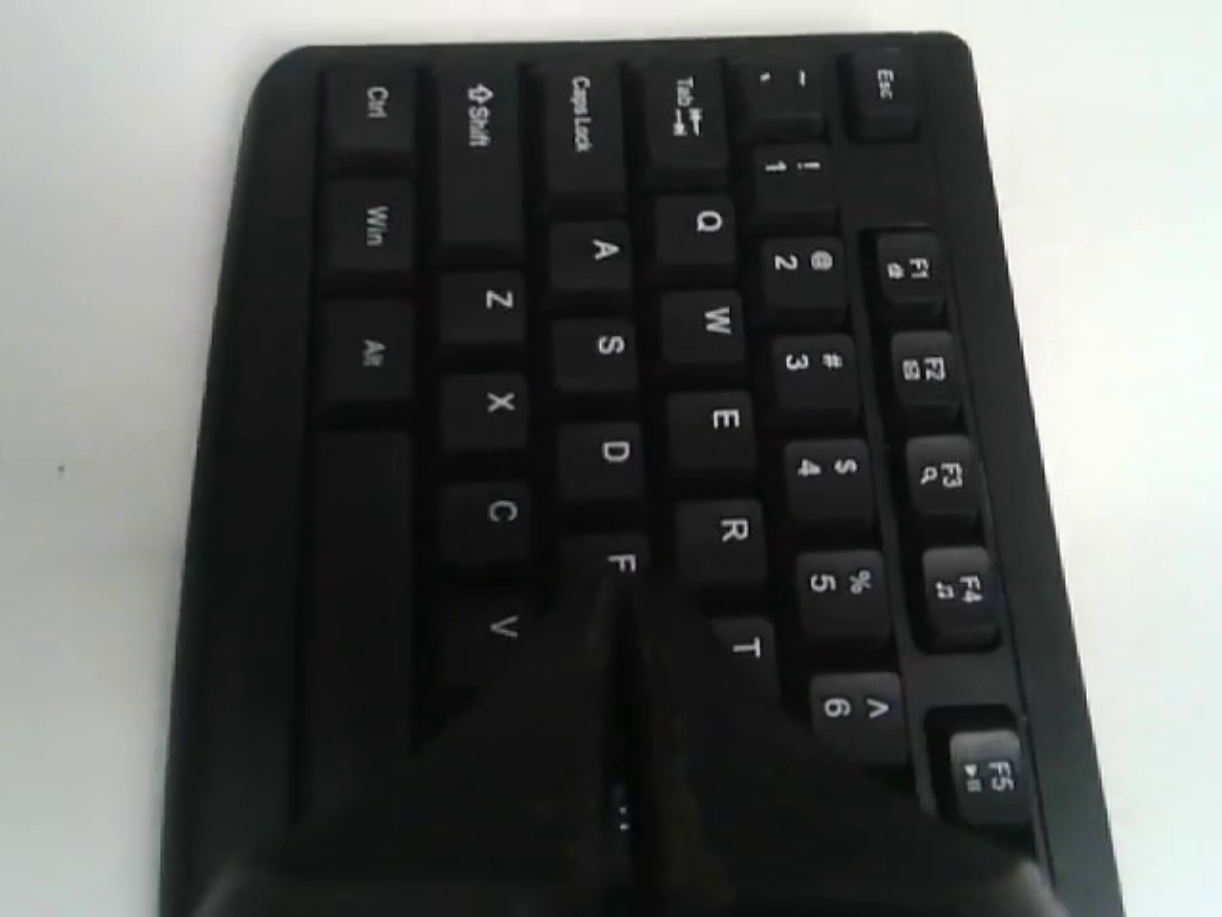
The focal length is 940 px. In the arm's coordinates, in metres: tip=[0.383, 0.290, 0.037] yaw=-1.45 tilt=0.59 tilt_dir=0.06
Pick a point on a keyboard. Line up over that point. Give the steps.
Keyboard: at (655, 310)
Spot straight below the gripper: (606, 675)
Error right in the image ≈ 0.007 m
Error up in the image ≈ 0.062 m
Image right, in the arm's axes = (cos(yaw), sin(yaw)) = (cos(-1.45), sin(-1.45)) = (0.121, -0.993)
Image up, in the arm's axes = (-sin(yaw), cos(yaw)) = (0.993, 0.121)
Move = error right × image right + error up × image up = 0.007 × (0.121, -0.993) + 0.062 × (0.993, 0.121) = (0.062, 0.001) m
Target = tip + move = (0.383, 0.290) + (0.062, 0.001) = (0.445, 0.291) m
Distance to move = √(0.062² + 0.001²) = 0.062 m
Already lined up (within 0.02 m)? 0.062 ≥ 0.02, so no
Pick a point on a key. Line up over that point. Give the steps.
Key: at (482, 228)
Spot straight below the gripper: (606, 675)
Error right in the image ≈ -0.024 m
Error up in the image ≈ 0.076 m
Image right, in the arm's axes = (cos(yaw), sin(yaw)) = (cos(-1.45), sin(-1.45)) = (0.121, -0.993)
Image up, in the arm's axes = (-sin(yaw), cos(yaw)) = (0.993, 0.121)
Move = error right × image right + error up × image up = -0.024 × (0.121, -0.993) + 0.076 × (0.993, 0.121) = (0.073, 0.033) m
Target = tip + move = (0.383, 0.290) + (0.073, 0.033) = (0.456, 0.323) m
Distance to move = √(0.073² + 0.033²) = 0.080 m
Already lined up (within 0.02 m)? 0.080 ≥ 0.02, so no
